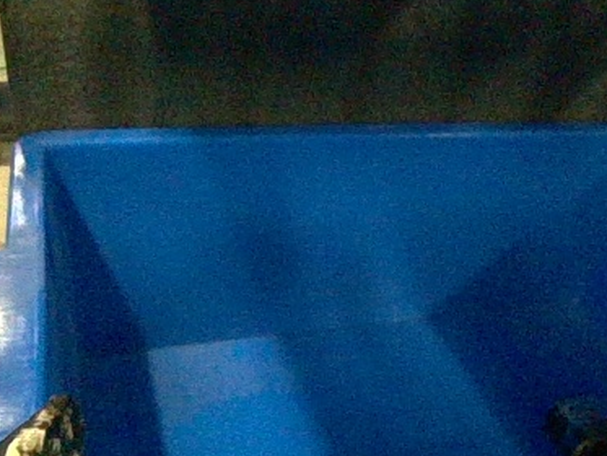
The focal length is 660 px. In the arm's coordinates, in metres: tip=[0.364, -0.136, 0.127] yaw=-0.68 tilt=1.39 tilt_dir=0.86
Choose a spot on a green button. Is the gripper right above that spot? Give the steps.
Green button: at (589, 438)
Where the gripper would land: below the image
Error right in the image ≈ 0.214 m
Error up in the image ≈ 0.174 m
Image right, in the arm's axes = (cos(yaw), sin(yaw)) = (cos(-0.68), sin(-0.68)) = (0.778, -0.629)
Image up, in the arm's axes = (-sin(yaw), cos(yaw)) = (0.629, 0.778)
Move = error right * image right + error up * image up = 0.214 * (0.778, -0.629) + 0.174 * (0.629, 0.778) = (0.276, 0.001) m
Goal = tip + move = (0.364, -0.136) + (0.276, 0.001) = (0.640, -0.135) m
Length of the move = sqrt(0.276^2 + 0.001^2) = 0.276 m
Lined up (within 0.02 m)? 0.276 >= 0.02, so no
